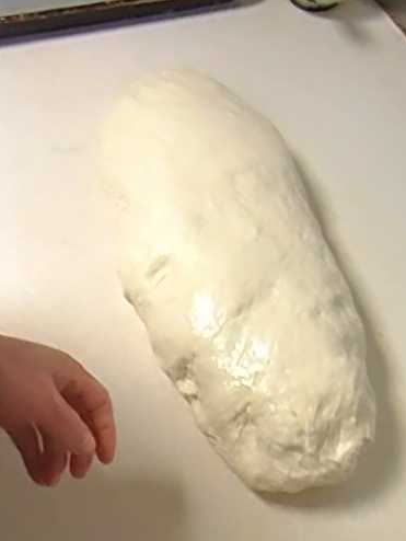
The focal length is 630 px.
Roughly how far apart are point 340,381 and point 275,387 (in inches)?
2.03

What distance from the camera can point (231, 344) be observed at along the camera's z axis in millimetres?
538

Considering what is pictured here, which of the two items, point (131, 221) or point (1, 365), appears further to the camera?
point (131, 221)

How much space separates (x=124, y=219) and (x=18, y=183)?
18.7 centimetres

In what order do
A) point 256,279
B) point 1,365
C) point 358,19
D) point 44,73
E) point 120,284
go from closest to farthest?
point 1,365, point 256,279, point 120,284, point 44,73, point 358,19

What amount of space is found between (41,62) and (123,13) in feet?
0.52

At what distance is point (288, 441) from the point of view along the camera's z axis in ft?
1.66

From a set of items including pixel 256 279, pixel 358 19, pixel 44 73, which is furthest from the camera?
pixel 358 19

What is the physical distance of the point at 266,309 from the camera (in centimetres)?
56.4

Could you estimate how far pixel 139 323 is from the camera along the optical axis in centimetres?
63.2

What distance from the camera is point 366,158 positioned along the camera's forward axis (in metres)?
0.98

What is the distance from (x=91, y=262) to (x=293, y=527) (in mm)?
320

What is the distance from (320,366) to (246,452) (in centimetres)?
9.3

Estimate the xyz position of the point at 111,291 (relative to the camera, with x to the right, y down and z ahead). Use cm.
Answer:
(-9.5, 2.2, 64.9)

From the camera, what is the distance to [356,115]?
3.285 ft

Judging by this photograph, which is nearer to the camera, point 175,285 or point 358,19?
point 175,285

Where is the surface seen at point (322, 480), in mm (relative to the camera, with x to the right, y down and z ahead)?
(93, 165, 514)

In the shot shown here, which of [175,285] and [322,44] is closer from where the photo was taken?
[175,285]

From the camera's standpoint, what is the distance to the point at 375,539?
54.1 centimetres

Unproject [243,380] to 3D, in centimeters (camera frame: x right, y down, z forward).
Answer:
(3.3, 9.0, 52.5)

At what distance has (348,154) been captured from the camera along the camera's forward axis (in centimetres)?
99.2

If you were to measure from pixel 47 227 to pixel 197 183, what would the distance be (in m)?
0.19

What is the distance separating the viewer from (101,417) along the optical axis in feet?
1.49
